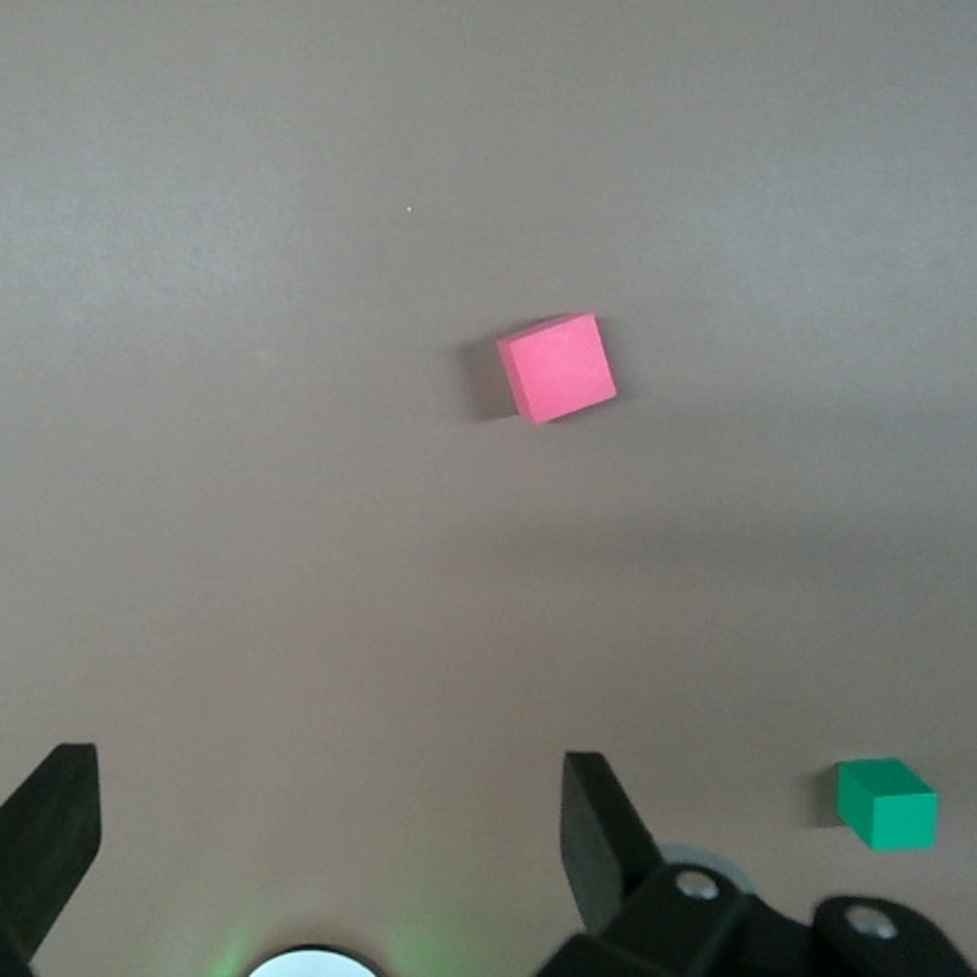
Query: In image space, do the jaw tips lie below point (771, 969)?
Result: No.
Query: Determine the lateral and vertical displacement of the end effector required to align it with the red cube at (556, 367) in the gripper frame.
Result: 12.9 centimeters to the right, 11.7 centimeters up.
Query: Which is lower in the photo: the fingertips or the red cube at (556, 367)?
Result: The fingertips.
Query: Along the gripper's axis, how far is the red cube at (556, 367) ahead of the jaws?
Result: 38.6 centimeters.
